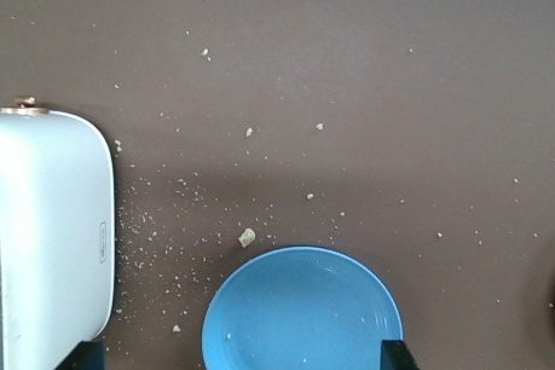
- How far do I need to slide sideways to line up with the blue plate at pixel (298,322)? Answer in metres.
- Looks like 0.034 m right.
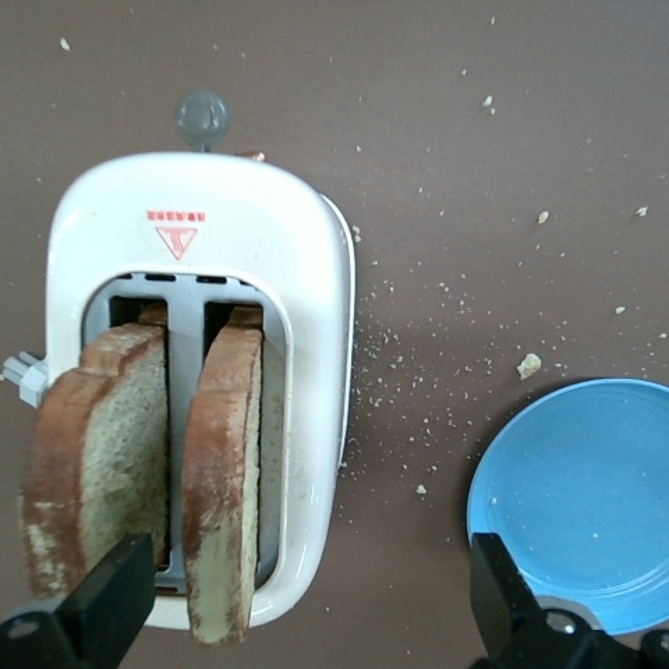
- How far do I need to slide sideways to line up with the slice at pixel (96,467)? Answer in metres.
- Looks like 0.073 m left.
